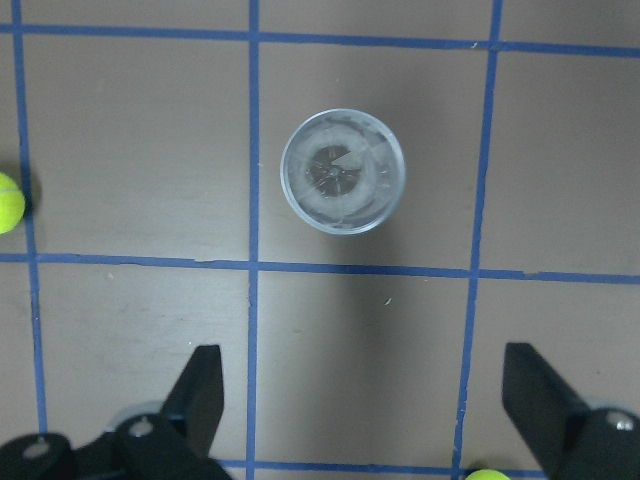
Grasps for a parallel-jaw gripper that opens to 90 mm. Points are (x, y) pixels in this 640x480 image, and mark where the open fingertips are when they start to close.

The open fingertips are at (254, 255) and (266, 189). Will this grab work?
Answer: No

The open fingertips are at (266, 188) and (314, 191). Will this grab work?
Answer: Yes

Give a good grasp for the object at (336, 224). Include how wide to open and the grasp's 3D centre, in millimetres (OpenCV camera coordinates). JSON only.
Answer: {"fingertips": [[306, 231], [321, 202]], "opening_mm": 35, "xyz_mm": [-15, -22, 493]}

